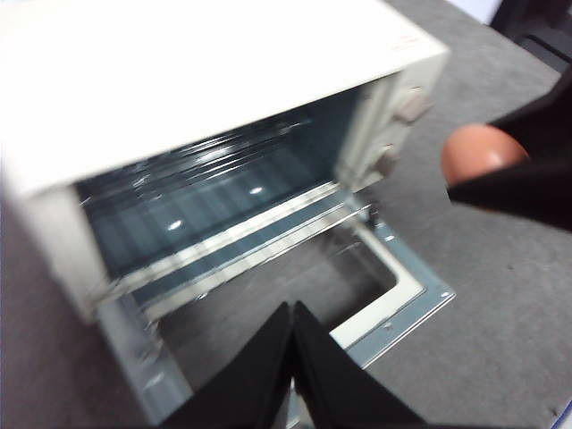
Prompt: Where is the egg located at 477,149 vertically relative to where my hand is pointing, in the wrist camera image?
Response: up: 37 mm

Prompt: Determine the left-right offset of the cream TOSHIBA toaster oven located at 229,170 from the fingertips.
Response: left: 77 mm

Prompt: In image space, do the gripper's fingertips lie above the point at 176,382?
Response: yes

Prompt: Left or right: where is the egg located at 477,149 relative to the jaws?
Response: right

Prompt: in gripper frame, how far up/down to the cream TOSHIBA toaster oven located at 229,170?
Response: down: 49 mm

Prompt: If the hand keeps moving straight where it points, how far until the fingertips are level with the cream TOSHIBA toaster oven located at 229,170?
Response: 370 mm

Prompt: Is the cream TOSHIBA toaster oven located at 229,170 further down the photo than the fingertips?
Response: no

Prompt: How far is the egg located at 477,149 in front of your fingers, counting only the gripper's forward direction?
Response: 62 mm

